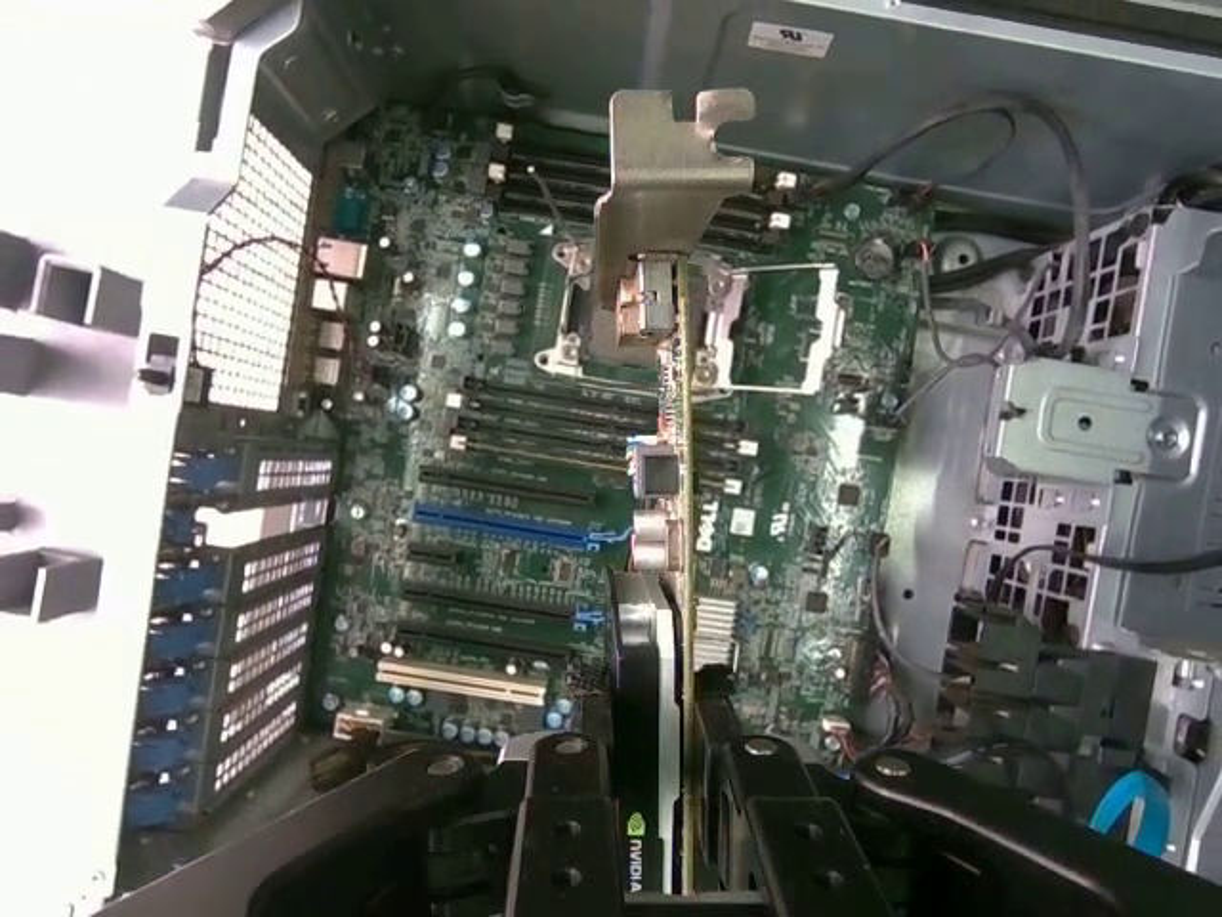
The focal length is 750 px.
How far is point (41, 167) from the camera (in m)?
0.401
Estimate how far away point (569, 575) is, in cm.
38.9
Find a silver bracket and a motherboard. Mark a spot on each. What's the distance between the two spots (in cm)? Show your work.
Silver bracket: pixel (1072, 421), depth ≈ 31.5 cm
Motherboard: pixel (489, 402), depth ≈ 38.4 cm
Gap in the image plane ≈ 25.7 cm
Depth gap = 38.4 - 31.5 = 6.9 cm
Straight-line distance = sqrt(gap in the image plane^2 + depth gap^2) = sqrt(25.7^2 + 6.9^2) = 26.6 cm
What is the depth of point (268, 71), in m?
0.264
